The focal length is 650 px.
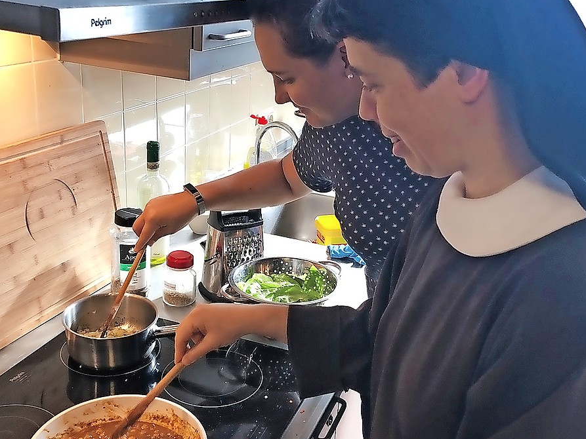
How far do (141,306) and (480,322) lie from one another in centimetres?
83

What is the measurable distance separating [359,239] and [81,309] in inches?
22.4

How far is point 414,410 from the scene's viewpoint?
2.40 feet

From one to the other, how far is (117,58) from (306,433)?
806mm

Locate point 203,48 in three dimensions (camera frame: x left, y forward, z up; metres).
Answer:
(0.17, 1.24, 0.32)

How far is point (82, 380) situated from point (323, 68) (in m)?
0.70

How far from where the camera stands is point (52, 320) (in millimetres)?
1352

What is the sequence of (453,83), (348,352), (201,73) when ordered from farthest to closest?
(201,73) > (348,352) > (453,83)

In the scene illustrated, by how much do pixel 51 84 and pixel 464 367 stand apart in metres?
1.01

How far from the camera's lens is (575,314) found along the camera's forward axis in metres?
0.57

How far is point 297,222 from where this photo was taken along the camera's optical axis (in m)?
2.25

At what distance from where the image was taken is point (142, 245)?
51.4 inches

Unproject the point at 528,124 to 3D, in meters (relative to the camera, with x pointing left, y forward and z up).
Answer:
(-0.22, 0.60, 0.09)

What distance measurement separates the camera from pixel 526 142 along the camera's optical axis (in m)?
0.62

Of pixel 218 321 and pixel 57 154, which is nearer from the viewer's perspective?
pixel 218 321

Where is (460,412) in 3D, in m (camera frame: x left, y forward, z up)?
(-0.18, 0.69, -0.21)

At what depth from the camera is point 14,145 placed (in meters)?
1.25

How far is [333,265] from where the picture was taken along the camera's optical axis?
5.31ft

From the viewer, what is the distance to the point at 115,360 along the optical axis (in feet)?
3.89

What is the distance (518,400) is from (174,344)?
84 cm

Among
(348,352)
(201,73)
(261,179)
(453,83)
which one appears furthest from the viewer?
(261,179)

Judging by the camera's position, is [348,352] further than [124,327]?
No

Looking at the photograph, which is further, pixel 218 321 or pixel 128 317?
pixel 128 317
